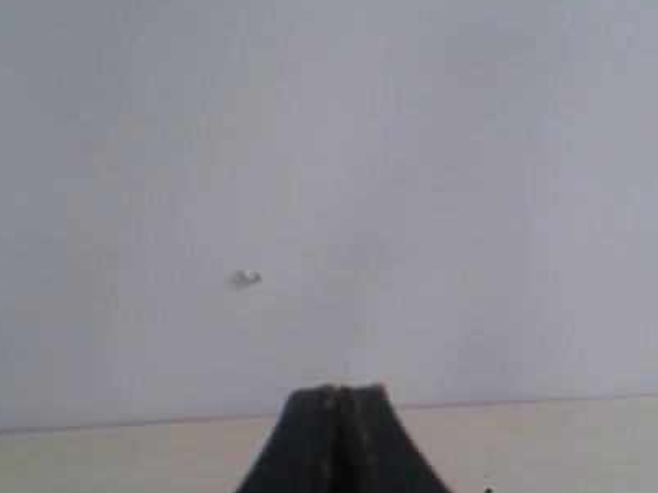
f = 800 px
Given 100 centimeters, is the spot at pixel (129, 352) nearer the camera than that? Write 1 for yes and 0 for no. 1
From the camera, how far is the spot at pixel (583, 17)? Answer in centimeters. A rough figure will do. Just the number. 59
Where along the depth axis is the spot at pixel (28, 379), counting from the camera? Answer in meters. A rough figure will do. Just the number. 0.60
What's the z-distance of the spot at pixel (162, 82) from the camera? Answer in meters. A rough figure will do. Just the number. 0.54
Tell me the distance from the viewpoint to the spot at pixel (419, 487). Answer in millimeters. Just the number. 87
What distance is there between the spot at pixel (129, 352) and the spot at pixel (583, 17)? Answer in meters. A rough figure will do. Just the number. 0.42
